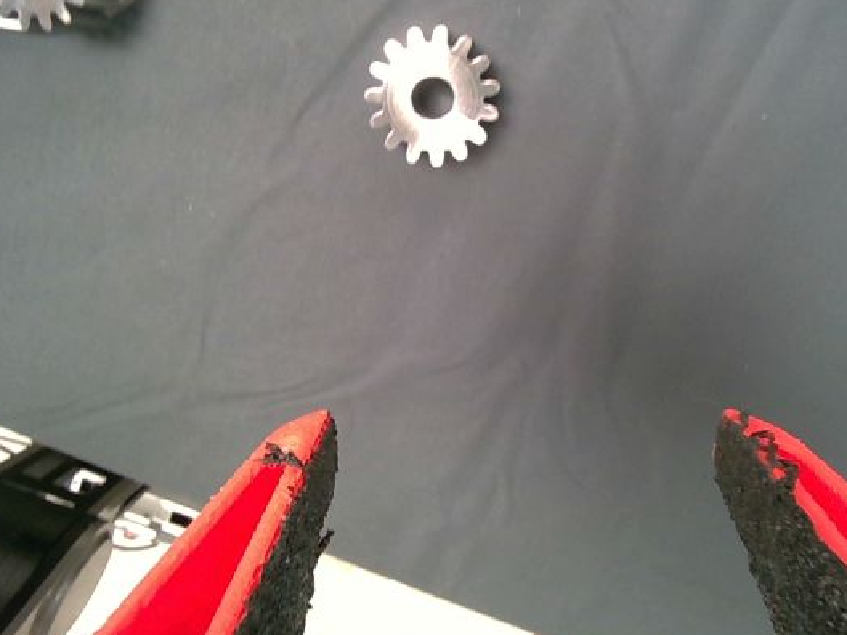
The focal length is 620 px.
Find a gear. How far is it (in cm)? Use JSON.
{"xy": [417, 61], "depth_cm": 23.8}
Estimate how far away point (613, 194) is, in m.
0.262
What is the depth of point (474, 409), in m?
0.298
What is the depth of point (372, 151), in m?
0.260
